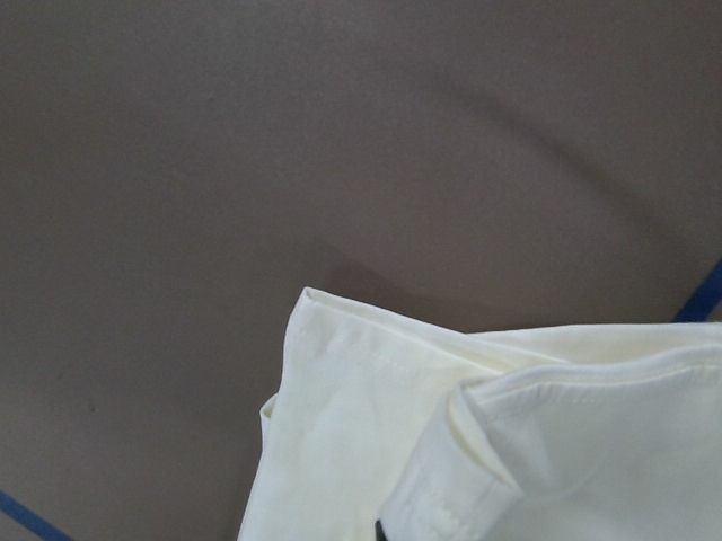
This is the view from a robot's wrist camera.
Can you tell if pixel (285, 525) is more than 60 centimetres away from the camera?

no

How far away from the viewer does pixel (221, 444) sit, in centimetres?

24 centimetres

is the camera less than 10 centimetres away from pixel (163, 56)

no

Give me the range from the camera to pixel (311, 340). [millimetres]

214 millimetres

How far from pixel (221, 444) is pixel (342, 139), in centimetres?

15 centimetres

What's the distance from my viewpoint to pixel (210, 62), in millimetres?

209 millimetres

